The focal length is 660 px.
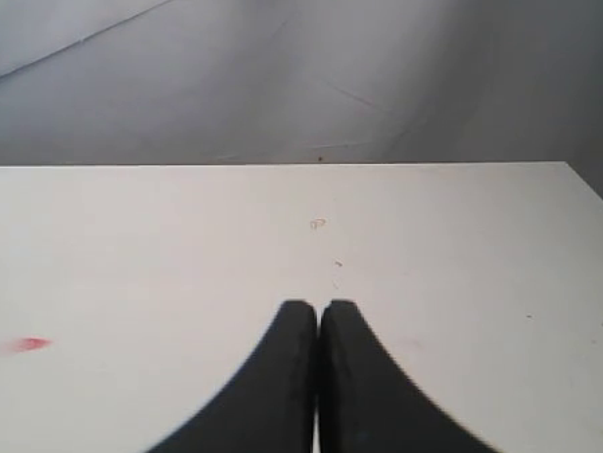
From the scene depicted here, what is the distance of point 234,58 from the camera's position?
94.2 cm

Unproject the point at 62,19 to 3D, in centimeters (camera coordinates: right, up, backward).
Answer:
(-32.4, 28.1, -89.7)

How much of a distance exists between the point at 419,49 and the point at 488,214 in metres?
0.417

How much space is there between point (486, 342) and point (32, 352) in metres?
0.298

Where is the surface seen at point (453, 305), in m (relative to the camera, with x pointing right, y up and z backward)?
(0.111, -0.058, -0.486)

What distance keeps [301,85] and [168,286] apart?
21.28 inches

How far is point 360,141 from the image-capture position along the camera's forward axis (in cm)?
101.5

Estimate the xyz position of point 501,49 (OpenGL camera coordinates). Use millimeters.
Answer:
(291, 258, -954)

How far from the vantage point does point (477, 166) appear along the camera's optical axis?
0.712 m

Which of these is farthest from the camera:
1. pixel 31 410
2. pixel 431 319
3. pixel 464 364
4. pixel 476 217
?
pixel 476 217

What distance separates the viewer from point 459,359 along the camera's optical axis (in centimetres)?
43.4

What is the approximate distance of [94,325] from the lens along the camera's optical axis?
46.0 cm

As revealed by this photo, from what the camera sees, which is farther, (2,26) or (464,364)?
(2,26)

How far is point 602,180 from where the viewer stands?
1062 mm

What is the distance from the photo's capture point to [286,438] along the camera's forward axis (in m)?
0.073

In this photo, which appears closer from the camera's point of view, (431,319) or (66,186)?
(431,319)

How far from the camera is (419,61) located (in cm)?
96.0

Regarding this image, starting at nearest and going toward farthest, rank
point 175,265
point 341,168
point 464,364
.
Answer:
point 464,364 → point 175,265 → point 341,168

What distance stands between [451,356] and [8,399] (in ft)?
0.895

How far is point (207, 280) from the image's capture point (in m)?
0.509

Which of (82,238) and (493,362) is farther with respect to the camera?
(82,238)

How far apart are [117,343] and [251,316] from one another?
9.2 centimetres

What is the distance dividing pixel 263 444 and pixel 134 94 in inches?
37.03
